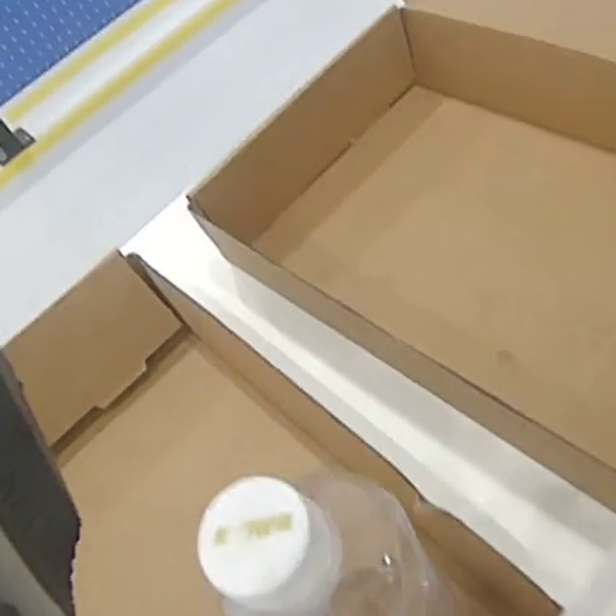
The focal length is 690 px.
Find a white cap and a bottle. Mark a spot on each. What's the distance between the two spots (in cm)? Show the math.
White cap: at (266, 543), depth ≈ 16.4 cm
Bottle: at (324, 579), depth ≈ 16.6 cm
Difference in the image plane ≈ 1.6 cm
Depth difference = 16.6 - 16.4 = 0.2 cm
Straight-line distance = sqrt(difference in the image plane^2 + depth difference^2) = sqrt(1.6^2 + 0.2^2) = 1.6 cm
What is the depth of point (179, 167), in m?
1.895
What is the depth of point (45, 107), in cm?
231.1
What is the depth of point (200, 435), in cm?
40.3
